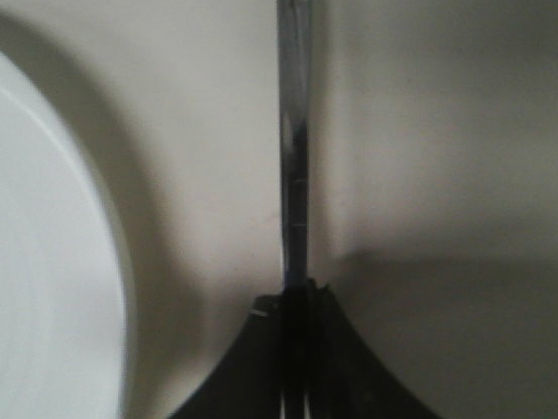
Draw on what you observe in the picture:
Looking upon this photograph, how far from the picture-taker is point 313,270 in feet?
0.43

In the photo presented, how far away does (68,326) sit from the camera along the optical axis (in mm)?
142

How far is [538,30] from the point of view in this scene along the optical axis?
11.7cm

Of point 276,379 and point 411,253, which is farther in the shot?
point 411,253

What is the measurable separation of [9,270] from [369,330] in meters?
0.10

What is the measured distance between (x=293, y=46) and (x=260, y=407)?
0.283ft

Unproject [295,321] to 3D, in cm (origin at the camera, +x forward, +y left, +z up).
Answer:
(12.0, -0.4, -2.7)

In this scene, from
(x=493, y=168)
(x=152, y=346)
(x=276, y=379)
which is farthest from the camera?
(x=152, y=346)

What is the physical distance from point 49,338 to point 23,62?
0.260 ft

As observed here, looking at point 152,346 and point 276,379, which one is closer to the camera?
point 276,379

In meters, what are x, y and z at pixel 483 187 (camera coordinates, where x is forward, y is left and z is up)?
(0.122, -0.050, 0.005)

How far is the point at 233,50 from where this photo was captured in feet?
0.44

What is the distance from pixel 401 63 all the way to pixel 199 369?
9.8 centimetres

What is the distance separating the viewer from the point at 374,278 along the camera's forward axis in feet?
0.42

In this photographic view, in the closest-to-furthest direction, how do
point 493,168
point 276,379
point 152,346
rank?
1. point 276,379
2. point 493,168
3. point 152,346

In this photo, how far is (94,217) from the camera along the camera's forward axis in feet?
0.44

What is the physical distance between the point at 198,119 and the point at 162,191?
22 mm

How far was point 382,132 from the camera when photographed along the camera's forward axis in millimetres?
126

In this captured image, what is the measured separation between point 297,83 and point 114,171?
58mm

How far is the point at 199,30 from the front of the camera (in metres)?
0.14

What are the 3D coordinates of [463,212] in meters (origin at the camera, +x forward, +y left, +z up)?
(0.123, -0.046, -0.001)

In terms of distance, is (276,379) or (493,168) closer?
(276,379)

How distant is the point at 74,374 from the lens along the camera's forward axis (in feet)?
0.46
